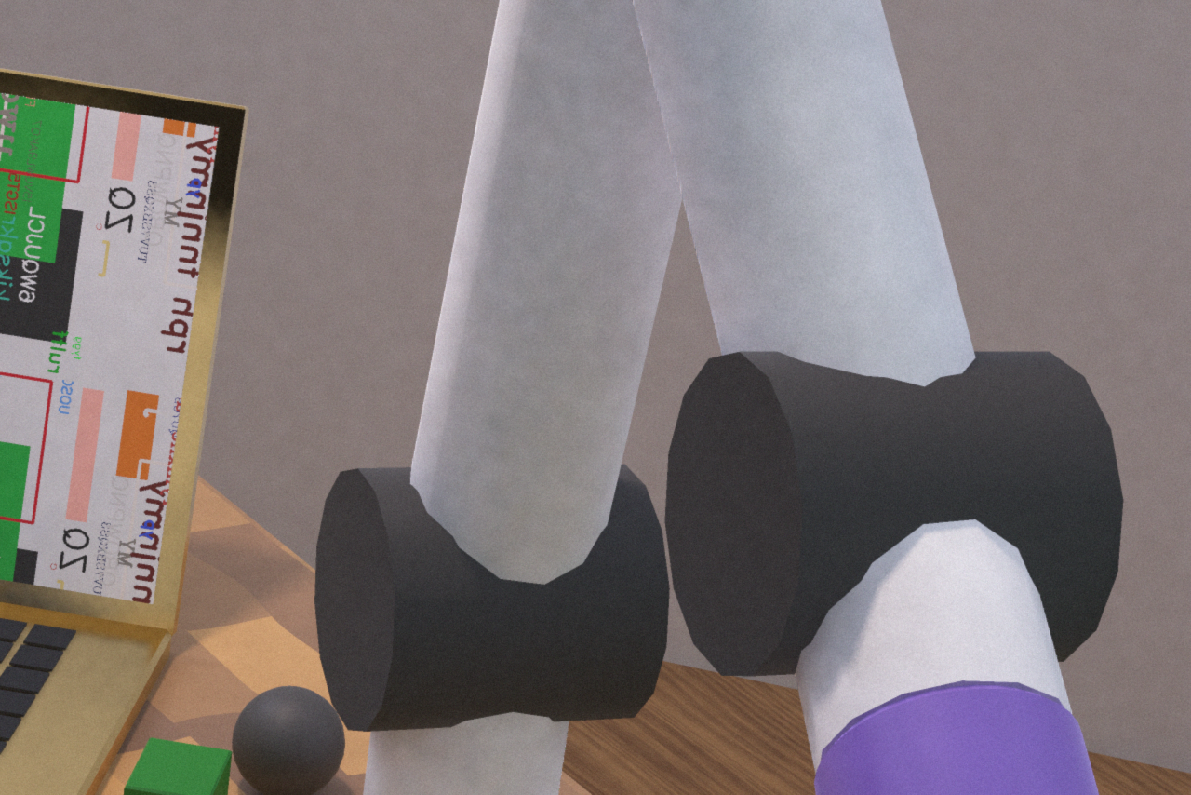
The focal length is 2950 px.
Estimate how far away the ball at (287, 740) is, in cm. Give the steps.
True size ≈ 3.9 cm
Opposite edges: (232, 740), (344, 740)
Size in pixels = 344 - 232 = 112 px
Depth = focal length · true size / size in pixels = 2950 · 3.9 / 112 = 102.7 cm
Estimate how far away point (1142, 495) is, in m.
3.135
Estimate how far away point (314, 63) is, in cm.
317.0
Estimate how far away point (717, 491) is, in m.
0.715
